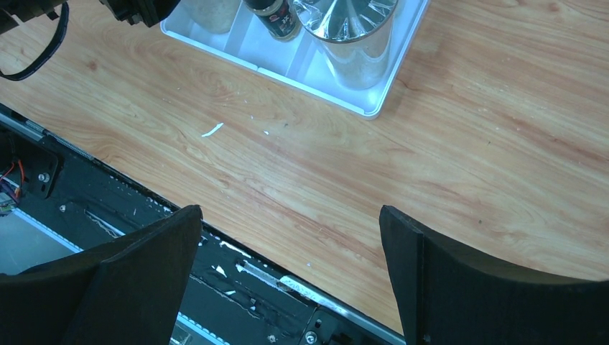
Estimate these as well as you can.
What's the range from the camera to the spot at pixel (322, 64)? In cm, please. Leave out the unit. 34.6
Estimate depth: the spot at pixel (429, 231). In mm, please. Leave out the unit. 106
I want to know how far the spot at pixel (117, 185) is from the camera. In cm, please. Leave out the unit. 42.5
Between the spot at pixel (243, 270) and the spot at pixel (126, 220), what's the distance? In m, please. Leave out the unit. 0.183
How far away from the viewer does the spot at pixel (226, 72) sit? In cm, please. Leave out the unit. 37.9
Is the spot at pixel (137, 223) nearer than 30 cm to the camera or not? Nope
